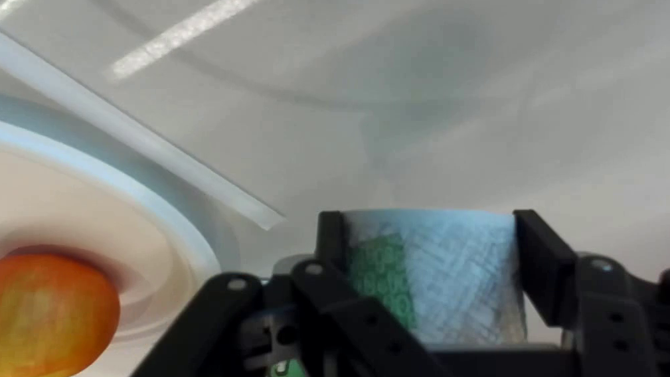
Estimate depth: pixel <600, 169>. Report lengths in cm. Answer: 23.0 cm.
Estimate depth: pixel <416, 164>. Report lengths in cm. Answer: 22.7 cm.
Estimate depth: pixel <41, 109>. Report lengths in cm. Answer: 20.0 cm.
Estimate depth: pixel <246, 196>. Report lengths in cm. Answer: 24.4 cm.
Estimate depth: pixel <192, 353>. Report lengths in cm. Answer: 9.3 cm.
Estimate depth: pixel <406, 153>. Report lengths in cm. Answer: 22.2 cm.
